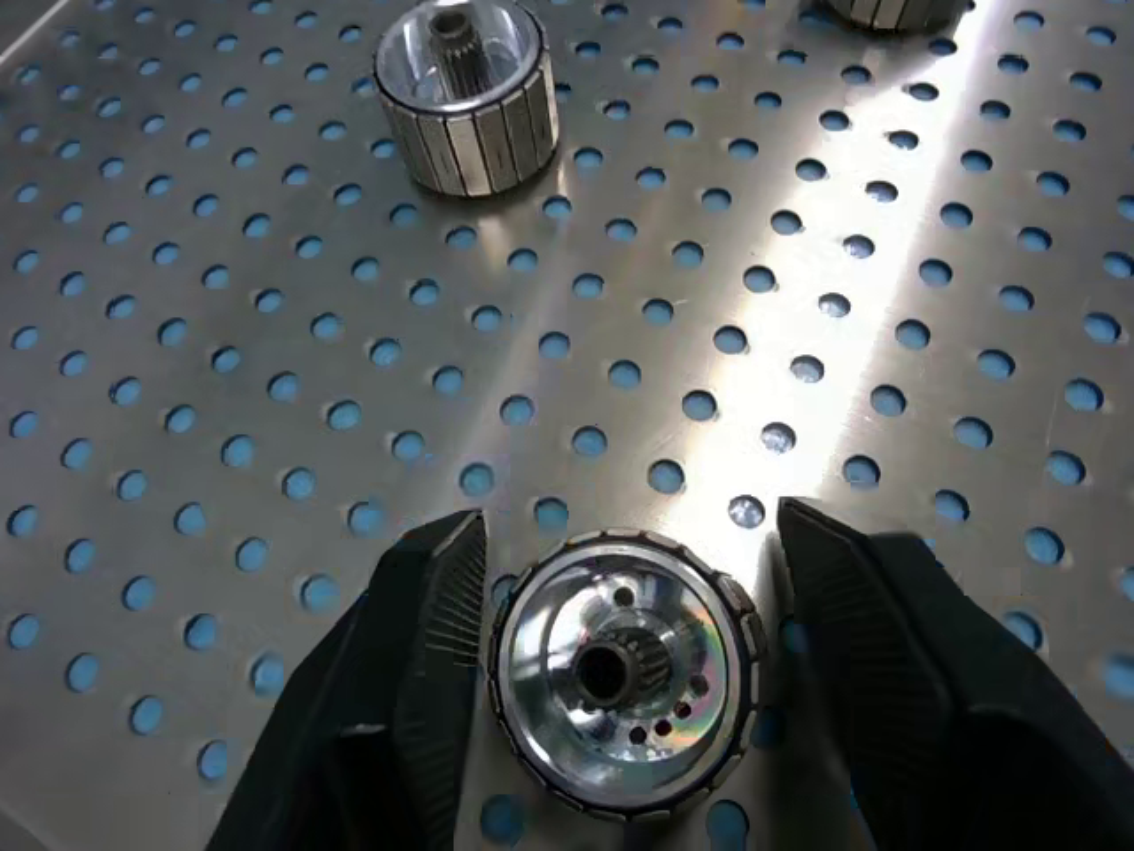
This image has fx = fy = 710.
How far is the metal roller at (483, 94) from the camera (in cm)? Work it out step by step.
True span ~ 3.4 cm
Edge pixels: (385, 108), (552, 85)
Apparent span = sqrt((552 - 385)**2 + (108 - 85)**2) = 169 px
Distance = focal length * true span / apparent span = 710 * 3.4 / 169 = 14.3 cm
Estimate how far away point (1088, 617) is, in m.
0.11
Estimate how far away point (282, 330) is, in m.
0.14
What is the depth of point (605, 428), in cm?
12.8
